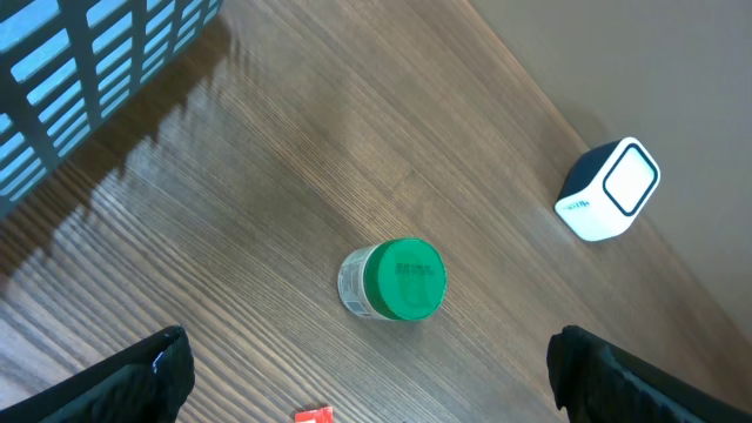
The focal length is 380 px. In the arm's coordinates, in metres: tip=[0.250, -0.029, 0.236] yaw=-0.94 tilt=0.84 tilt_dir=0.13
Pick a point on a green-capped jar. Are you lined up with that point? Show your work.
Green-capped jar: pixel (393, 274)
Going straight down, the gripper lands at: (228, 321)
Offset right in the picture ≈ 0.106 m
Offset up in the picture ≈ 0.037 m
Picture right, in the arm's axes = (cos(yaw), sin(yaw)) = (cos(-0.94), sin(-0.94)) = (0.590, -0.808)
Picture up, in the arm's axes = (-sin(yaw), cos(yaw)) = (0.808, 0.590)
Move = offset right × picture right + offset up × picture up = 0.106 × (0.590, -0.808) + 0.037 × (0.808, 0.590) = (0.092, -0.064) m
Goal = tip + move = (0.250, -0.029) + (0.092, -0.064) = (0.342, -0.093) m
Distance to move = √(0.092² + (-0.064)²) = 0.112 m
Lined up (within 0.02 m)? 0.112 ≥ 0.02, so no
